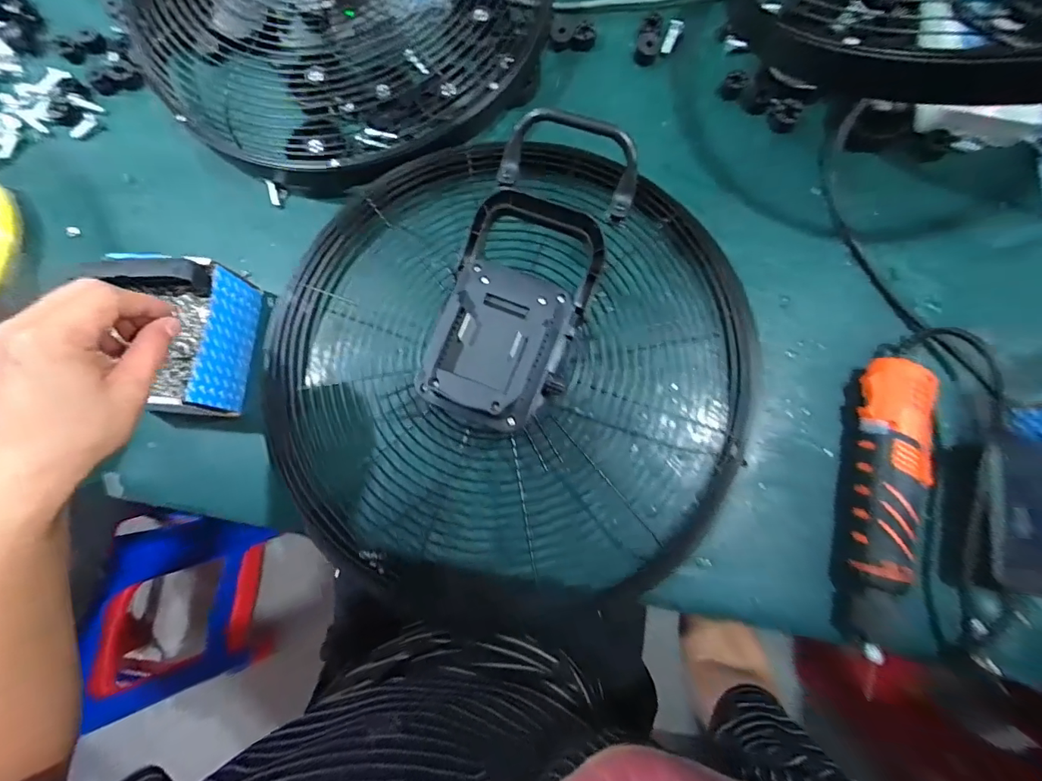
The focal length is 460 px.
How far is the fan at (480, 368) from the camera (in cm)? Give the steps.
Edges: (529, 112), (529, 624)
Real size across the line of sight: about 42.4 cm
Size in pixels = 624 - 112 = 512 px
Distance from the camera = focal length * real size / size in pixels = 460 * 42.4 / 512 = 38.1 cm
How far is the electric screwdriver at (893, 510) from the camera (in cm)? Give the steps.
Edges: (902, 357), (880, 665)
Real size across the line of sight: about 25.6 cm
Size in pixels = sqrt((902 - 880)^2 + (665 - 357)^2) = 309 px
Distance from the camera = focal length * real size / size in pixels = 460 * 25.6 / 309 = 38.1 cm
